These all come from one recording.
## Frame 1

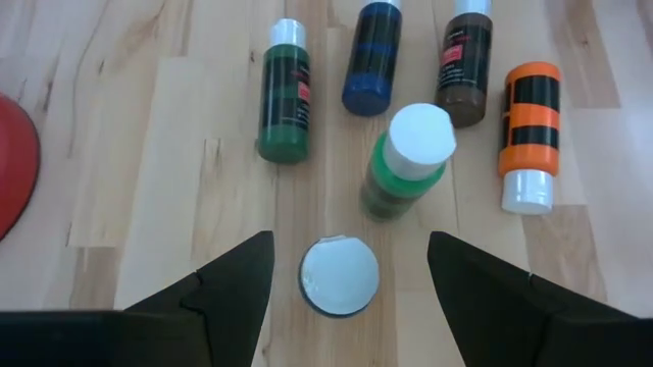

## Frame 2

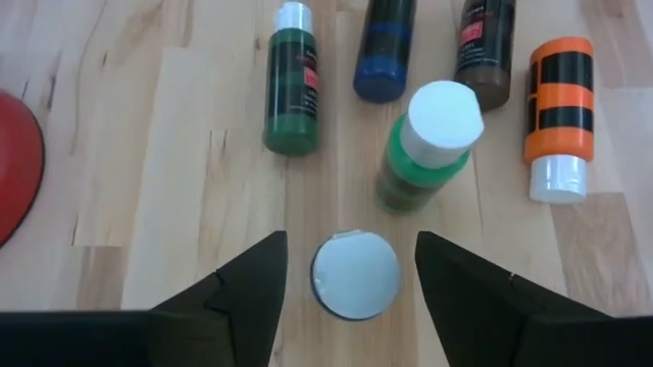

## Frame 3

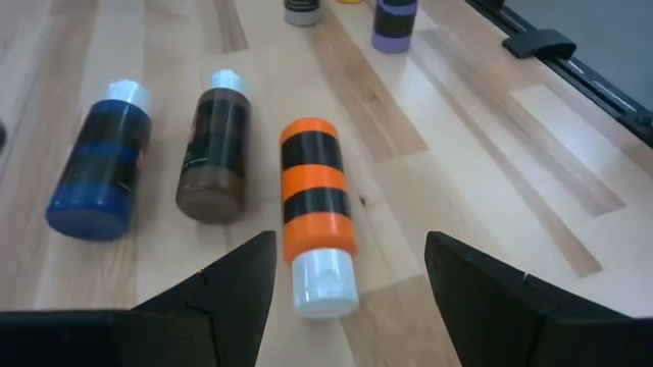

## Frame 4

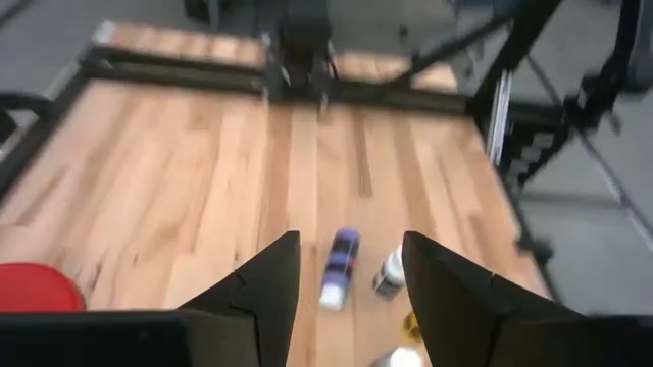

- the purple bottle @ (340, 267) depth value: 395 mm
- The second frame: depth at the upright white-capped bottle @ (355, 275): 101 mm
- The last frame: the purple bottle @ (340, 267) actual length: 101 mm
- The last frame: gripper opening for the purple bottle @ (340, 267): 33 mm
